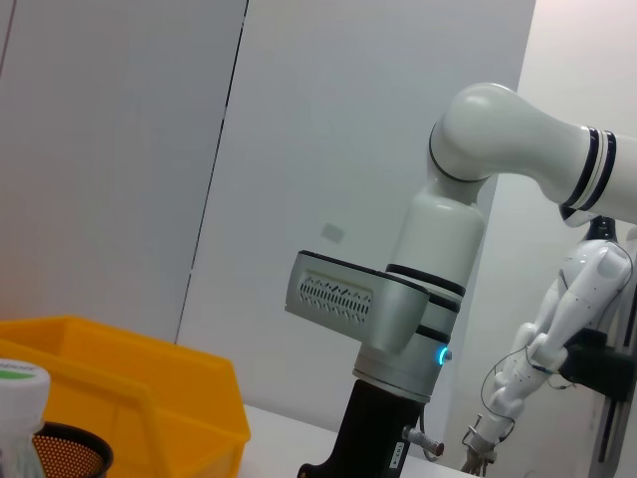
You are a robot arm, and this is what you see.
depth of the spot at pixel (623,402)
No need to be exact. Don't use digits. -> One hundred eighty-three centimetres.
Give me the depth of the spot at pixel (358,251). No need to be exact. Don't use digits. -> Eighty-three centimetres.
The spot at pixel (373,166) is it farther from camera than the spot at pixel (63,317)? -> Yes.
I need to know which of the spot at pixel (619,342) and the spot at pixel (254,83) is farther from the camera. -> The spot at pixel (619,342).
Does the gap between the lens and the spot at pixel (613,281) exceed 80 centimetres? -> Yes.
